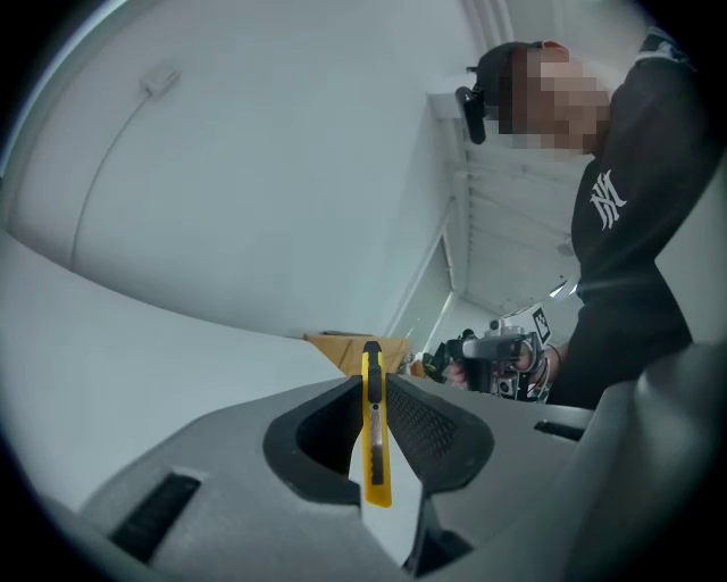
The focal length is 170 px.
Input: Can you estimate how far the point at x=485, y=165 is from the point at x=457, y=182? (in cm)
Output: 36.8 cm
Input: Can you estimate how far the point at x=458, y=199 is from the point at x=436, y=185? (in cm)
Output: 69.9 cm
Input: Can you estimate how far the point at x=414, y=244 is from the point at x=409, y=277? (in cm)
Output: 35.1 cm
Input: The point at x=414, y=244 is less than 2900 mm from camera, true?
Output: yep
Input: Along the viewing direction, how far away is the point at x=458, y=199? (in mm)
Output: 1849 mm
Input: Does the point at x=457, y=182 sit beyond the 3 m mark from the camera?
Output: nope
